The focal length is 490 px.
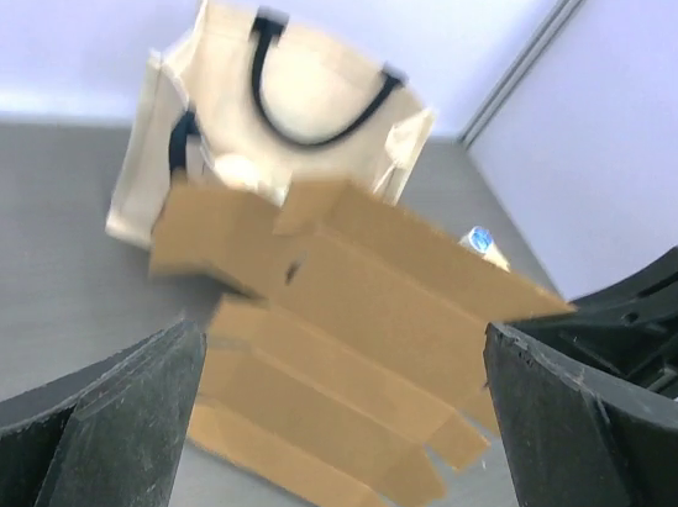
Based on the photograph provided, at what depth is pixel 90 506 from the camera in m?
0.083

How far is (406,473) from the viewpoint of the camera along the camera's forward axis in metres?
0.432

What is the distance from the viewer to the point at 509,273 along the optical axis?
306 mm

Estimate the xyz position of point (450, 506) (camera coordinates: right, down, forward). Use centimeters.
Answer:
(12.8, 29.3, 54.3)

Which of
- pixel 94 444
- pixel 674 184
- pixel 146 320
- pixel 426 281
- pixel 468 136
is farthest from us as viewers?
pixel 468 136

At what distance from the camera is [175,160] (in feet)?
1.375

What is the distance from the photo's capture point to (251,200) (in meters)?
0.319

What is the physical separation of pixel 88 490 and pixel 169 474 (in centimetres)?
4.1

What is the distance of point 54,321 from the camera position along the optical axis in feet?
1.650

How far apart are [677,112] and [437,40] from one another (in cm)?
40.4

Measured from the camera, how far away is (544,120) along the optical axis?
0.928 meters

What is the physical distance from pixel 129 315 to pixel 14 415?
19.56 inches

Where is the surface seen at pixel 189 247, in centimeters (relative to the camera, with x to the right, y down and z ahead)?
(-10.5, -0.4, 34.4)

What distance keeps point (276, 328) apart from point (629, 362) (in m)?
0.246

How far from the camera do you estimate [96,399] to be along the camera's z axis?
87 millimetres

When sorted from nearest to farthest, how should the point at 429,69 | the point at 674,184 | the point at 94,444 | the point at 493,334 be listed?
1. the point at 94,444
2. the point at 493,334
3. the point at 674,184
4. the point at 429,69

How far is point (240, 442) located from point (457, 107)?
83.2 cm

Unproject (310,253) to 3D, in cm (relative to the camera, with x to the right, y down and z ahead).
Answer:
(-1.9, 0.0, 33.0)

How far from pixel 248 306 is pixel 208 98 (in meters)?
0.345

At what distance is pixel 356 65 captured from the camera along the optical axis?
592mm

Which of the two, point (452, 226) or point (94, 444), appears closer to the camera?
point (94, 444)

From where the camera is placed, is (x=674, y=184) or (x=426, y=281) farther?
(x=674, y=184)

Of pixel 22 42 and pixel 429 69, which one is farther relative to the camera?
pixel 429 69
